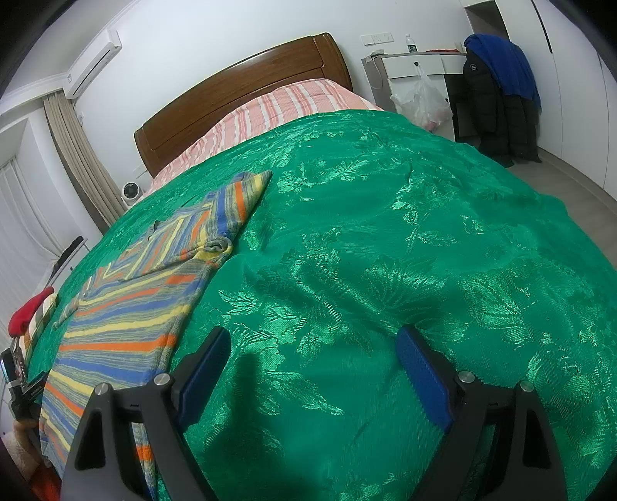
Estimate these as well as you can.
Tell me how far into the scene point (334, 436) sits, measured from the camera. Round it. I'd say 8 centimetres.
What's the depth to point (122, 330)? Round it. Somewhere near 17 centimetres.
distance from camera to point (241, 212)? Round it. 25 centimetres from the camera.
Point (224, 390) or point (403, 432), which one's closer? Point (403, 432) is in front.
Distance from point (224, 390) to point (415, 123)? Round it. I get 152 centimetres.
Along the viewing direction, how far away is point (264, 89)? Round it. About 129 centimetres from the camera.
